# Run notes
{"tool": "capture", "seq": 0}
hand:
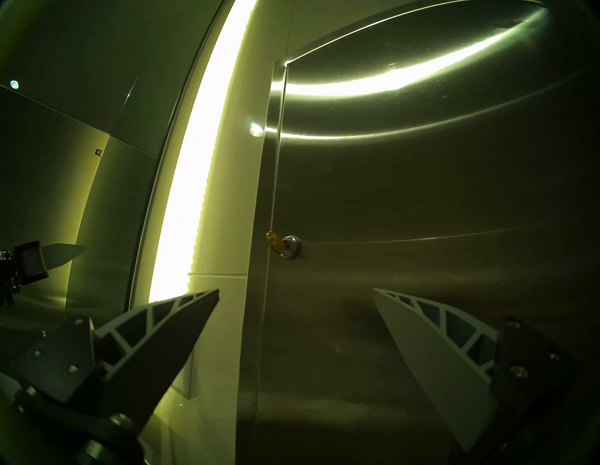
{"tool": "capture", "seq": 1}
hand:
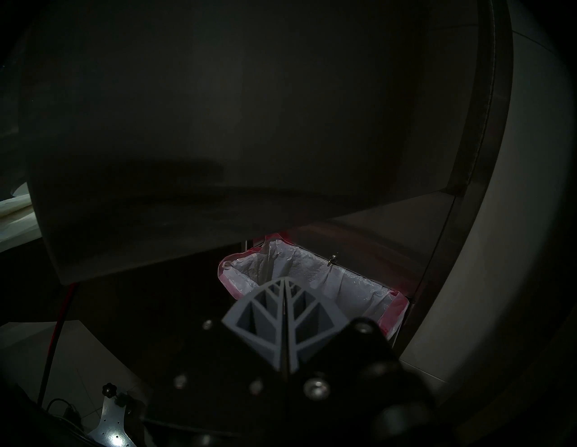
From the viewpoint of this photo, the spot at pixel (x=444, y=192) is 363 mm away.
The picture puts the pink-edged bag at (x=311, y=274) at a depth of 578 mm.
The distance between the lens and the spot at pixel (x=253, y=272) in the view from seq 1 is 561 mm.
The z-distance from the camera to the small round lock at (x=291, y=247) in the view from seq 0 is 201 mm.
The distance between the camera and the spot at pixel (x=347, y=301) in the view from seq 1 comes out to 525 mm.
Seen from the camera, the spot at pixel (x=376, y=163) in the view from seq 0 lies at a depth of 179 mm.
